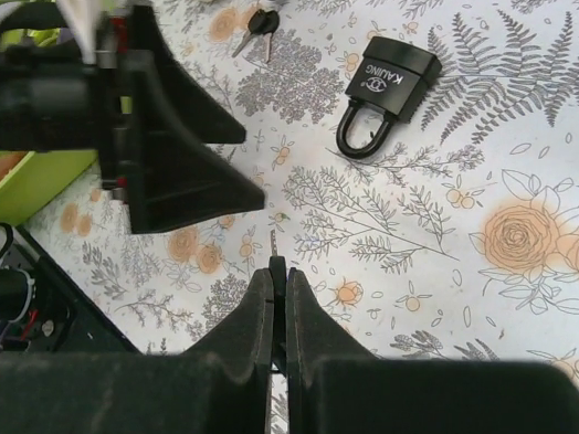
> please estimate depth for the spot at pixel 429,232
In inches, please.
Somewhere near 12 in.
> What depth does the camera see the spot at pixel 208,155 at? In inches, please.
10 in, roughly.
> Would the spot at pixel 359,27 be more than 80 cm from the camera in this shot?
Nope.
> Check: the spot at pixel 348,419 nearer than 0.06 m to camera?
Yep.
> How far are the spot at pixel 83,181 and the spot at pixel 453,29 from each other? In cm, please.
I get 45 cm.
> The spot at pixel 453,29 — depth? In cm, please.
Around 32 cm.
